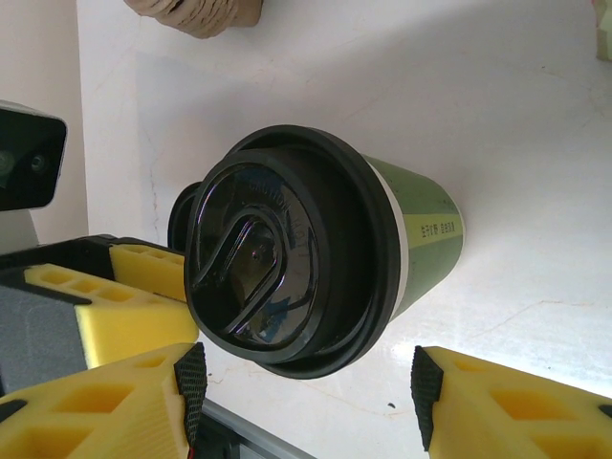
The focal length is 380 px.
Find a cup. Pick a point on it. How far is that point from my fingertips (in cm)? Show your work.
Where the fingertips would meet: pixel (309, 363), depth ≈ 9.4 cm
Cup: pixel (316, 258), depth ≈ 10.6 cm
Ahead = object depth - fingertip depth = 10.6 - 9.4 = 1.2 cm
Right of the fingertips ≈ 0.2 cm
Down from the fingertips ≈ -2.5 cm
Distance = √(ahead² + right² + down²) = √(1.2² + 0.2² + (-2.5)²) = 2.8 cm
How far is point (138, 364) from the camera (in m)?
0.079
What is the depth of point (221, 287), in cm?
13.8
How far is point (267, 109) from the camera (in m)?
0.294
